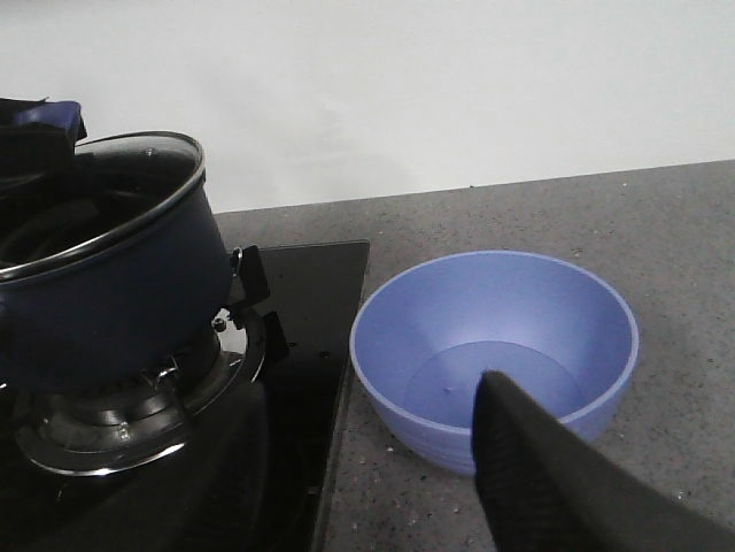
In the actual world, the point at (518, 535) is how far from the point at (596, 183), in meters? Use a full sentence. The distance of the point at (518, 535) from the point at (596, 183) is about 0.531 meters.
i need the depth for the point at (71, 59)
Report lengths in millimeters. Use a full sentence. The depth of the point at (71, 59) is 562 millimeters.
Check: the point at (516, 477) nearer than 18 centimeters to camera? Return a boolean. True
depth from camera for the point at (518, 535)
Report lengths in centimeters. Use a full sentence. Relative to the camera, the point at (518, 535) sits at a depth of 9.0 centimeters.
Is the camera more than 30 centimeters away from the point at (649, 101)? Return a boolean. True
